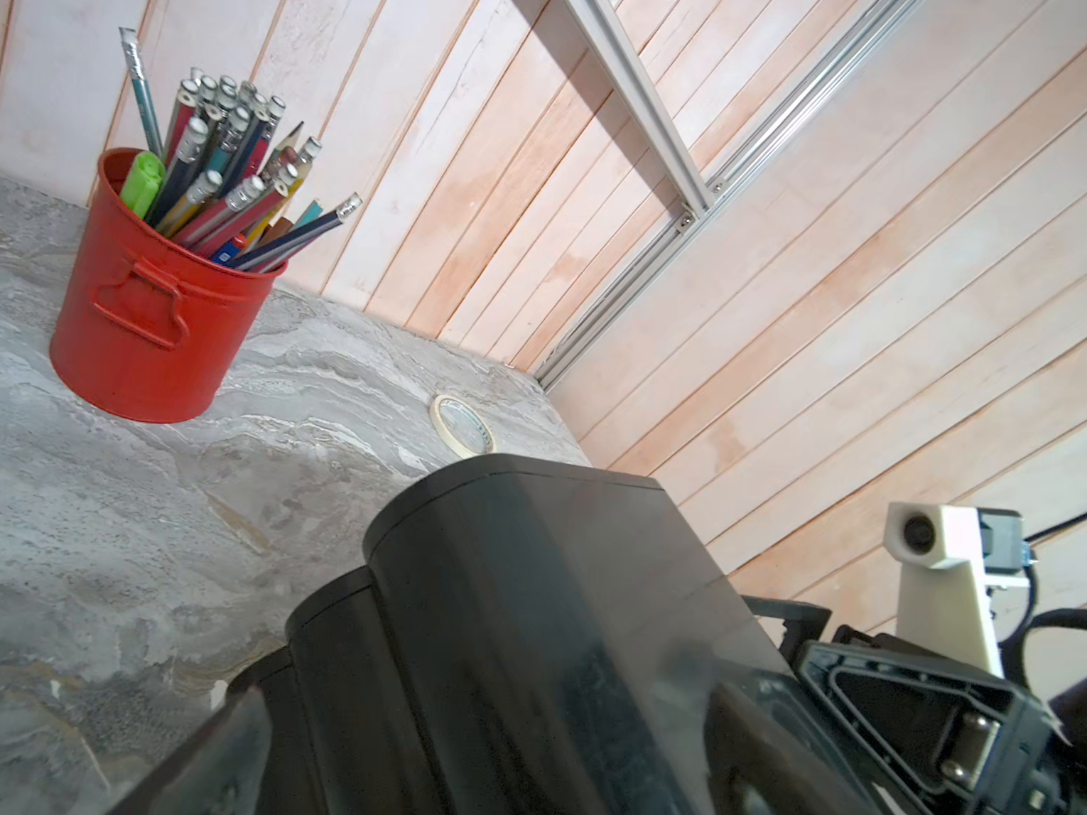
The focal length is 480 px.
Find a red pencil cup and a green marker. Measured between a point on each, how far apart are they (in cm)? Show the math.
Red pencil cup: at (157, 312), depth ≈ 24.7 cm
Green marker: at (148, 170), depth ≈ 21.4 cm
Offset across the image ≈ 5.5 cm
Depth offset = 24.7 − 21.4 = 3.3 cm
Total distance = √(offset across the image² + depth offset²) = √(5.5² + 3.3²) = 6.4 cm
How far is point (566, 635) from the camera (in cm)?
12.8
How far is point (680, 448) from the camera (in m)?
0.769
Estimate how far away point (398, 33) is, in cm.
42.7
